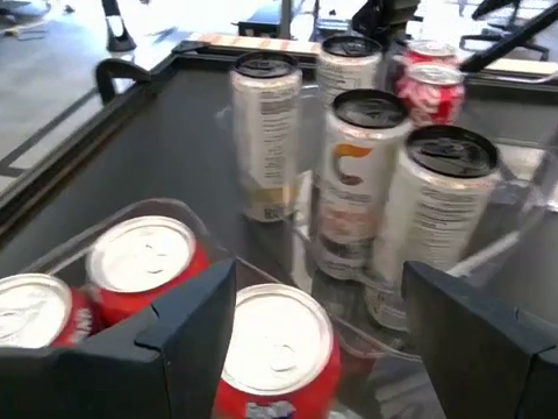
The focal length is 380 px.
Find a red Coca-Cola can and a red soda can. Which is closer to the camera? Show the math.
Red Coca-Cola can: at (147, 255), depth ≈ 20.2 cm
Red soda can: at (426, 51), depth ≈ 41.4 cm
Compare the depths: 20.2 < 41.4
Closer to the camera: red Coca-Cola can
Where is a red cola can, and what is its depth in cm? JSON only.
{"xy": [28, 313], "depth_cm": 17.5}
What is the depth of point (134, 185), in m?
0.452
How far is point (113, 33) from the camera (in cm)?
320.8
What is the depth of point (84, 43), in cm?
344.1
